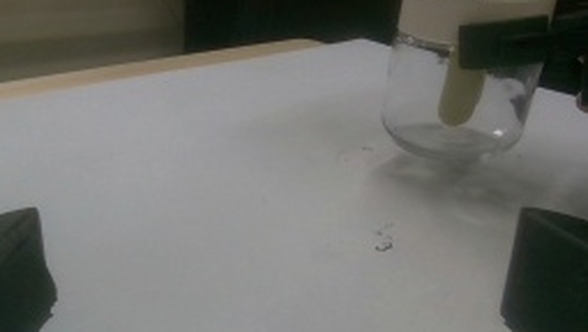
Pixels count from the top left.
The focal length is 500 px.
* **less depth (the jar near (432, 14) vs the spot at (250, 102)):** the jar near (432, 14)
* **range the jar near (432, 14) to the spot at (74, 125):** 250 millimeters
* **depth reading for the spot at (74, 125):** 354 millimeters
